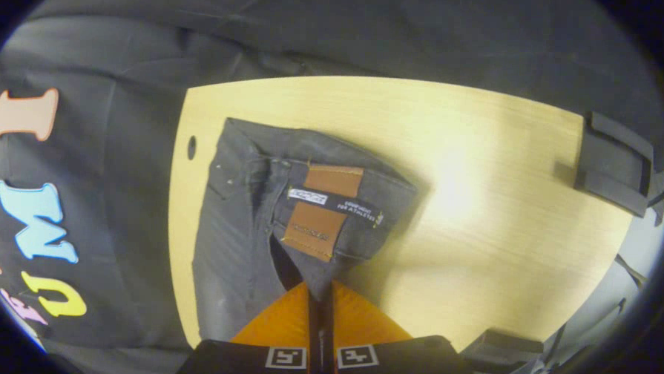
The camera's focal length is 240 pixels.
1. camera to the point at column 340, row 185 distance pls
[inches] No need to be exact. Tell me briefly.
Looks like 6 inches.
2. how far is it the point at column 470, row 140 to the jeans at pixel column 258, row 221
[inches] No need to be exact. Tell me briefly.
Straight line: 9 inches.
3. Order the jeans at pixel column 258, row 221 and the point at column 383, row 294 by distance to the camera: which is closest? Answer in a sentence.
I'd say the point at column 383, row 294.
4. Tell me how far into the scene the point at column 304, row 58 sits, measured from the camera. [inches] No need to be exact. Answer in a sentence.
The camera is 24 inches from the point at column 304, row 58.
